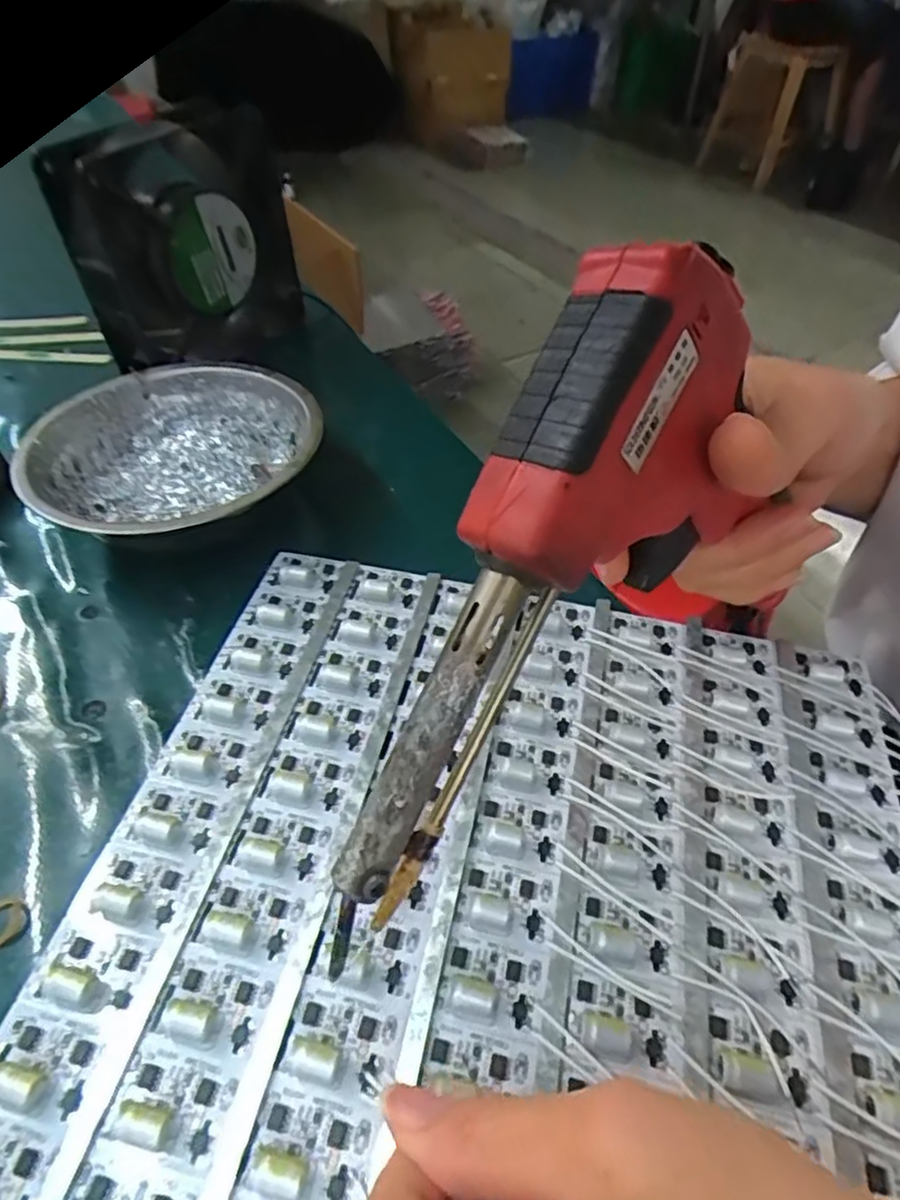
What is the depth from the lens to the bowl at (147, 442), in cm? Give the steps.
Edges: (11, 483), (322, 416)
Actual span across the line of sight: about 14.9 cm
Span in the image = sqrt((322 - 11)^2 + (483 - 416)^2) = 318 px
Focal length: about 670 px
Distance from the camera = focal length * actual span / span in the image = 670 * 14.9 / 318 = 31.4 cm
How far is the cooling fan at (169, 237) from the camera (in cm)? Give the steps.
Edges: (176, 106), (256, 360)
Actual span across the line of sight: about 15.1 cm
Span in the image = sqrt((256 - 176)^2 + (360 - 106)^2) = 266 px
Distance from the camera = focal length * actual span / span in the image = 670 * 15.1 / 266 = 38.0 cm
